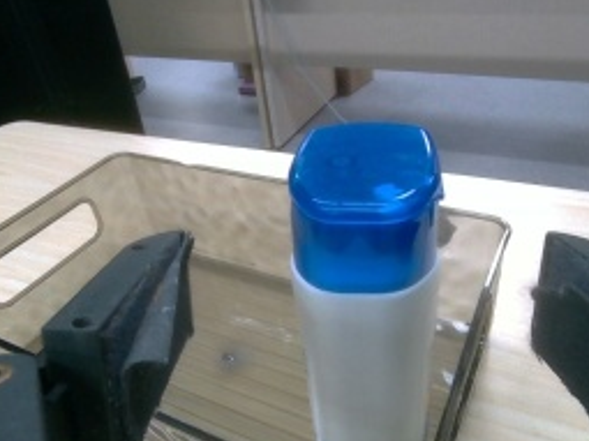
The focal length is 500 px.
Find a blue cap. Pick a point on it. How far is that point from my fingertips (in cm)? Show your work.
Where the fingertips would meet: pixel (355, 255), depth ≈ 11.2 cm
Blue cap: pixel (366, 178), depth ≈ 10.0 cm
Forward = object depth − fingertip depth = 10.0 − 11.2 = -1.2 cm
Right of the fingertips ≈ 0.1 cm
Down from the fingertips ≈ -1.6 cm
Straight-line distance = √(forward² + right² + down²) = √((-1.2)² + 0.1² + (-1.6)²) = 2.0 cm
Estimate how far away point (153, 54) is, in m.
1.83
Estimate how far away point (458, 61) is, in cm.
145.0
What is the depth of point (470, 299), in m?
0.29
